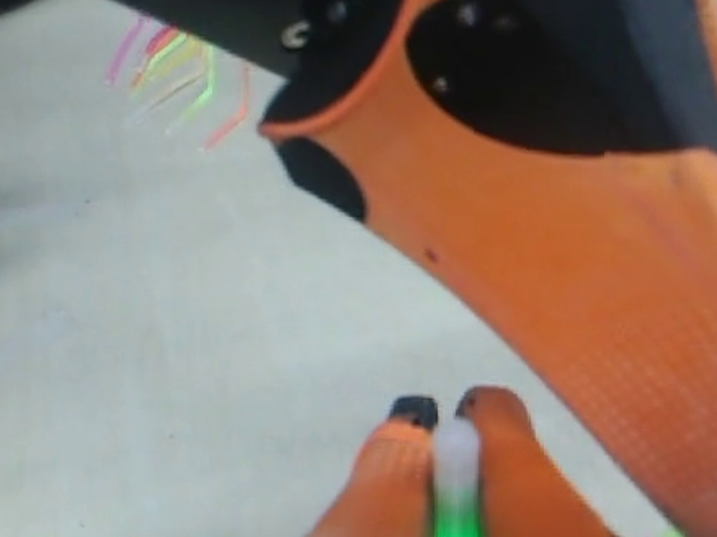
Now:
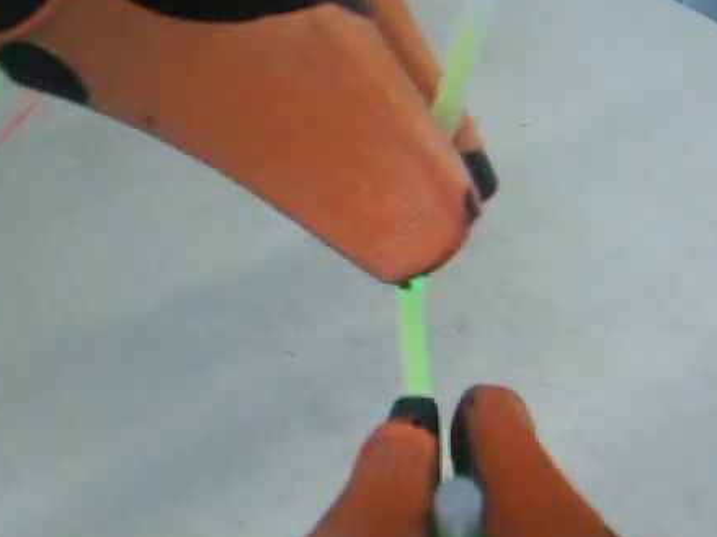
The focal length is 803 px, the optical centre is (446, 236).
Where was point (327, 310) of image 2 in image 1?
[478, 370]
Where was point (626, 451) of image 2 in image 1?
out of view
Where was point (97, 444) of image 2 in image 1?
[250, 446]
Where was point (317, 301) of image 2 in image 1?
[470, 358]
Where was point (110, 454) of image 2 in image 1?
[260, 458]
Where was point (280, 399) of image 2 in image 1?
hidden
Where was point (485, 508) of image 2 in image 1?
on the gripper
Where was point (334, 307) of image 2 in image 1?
[485, 369]
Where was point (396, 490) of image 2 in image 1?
on the gripper
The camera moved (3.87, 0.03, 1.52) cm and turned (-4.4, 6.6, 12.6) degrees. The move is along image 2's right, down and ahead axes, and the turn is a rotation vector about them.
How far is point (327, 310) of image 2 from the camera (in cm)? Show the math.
Match in image 1: (478, 370)
Lens distortion: small
Without the rotation = (478, 370) rotated by (4.4, -6.6, -12.6) degrees = (408, 308)
Shift in x = 408 - 327 = 81 px
Pixels from centre = 408 - 446 = -38 px
Depth = (focal length × move right - pixels from centre × move ahead) / shift = (803 × 3.87 - (-38) × 1.52) / 81 = (3107.61 - (-57.76)) / 81 = 3165.37 / 81 = 39.1 cm
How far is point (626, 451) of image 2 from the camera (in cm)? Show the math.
Match in image 1: out of view, so can't triangulate
Estimated depth ≈ 33.1 cm
